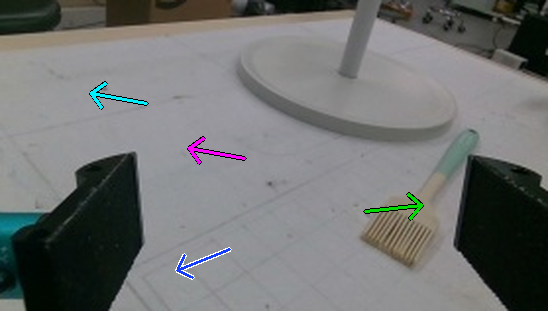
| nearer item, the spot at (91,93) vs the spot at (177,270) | the spot at (177,270) |
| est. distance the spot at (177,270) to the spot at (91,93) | 0.176 metres |
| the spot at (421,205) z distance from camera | 0.257 metres |
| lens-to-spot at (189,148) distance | 0.270 metres |
